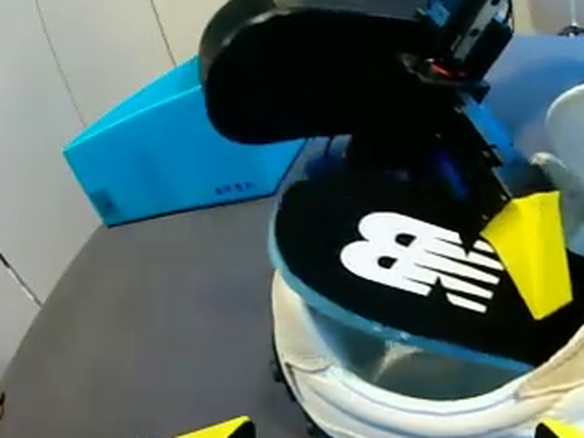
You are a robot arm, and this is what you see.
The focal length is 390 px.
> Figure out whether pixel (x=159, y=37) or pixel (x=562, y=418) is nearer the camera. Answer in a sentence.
When pixel (x=562, y=418) and pixel (x=159, y=37) are compared by distance to the camera, the closer is pixel (x=562, y=418).
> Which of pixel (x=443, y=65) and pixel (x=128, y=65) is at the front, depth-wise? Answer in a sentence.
Comparing how far pixel (x=443, y=65) and pixel (x=128, y=65) are from the camera, the nearer is pixel (x=443, y=65).
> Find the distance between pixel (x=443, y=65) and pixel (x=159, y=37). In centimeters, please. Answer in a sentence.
The segment joining pixel (x=443, y=65) and pixel (x=159, y=37) has a length of 256.6 cm.
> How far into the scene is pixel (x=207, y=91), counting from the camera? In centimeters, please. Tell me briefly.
Along the camera's viewing axis, pixel (x=207, y=91) is 14.0 cm out.
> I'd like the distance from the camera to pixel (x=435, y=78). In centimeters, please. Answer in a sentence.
In this image, the depth of pixel (x=435, y=78) is roughly 12.8 cm.
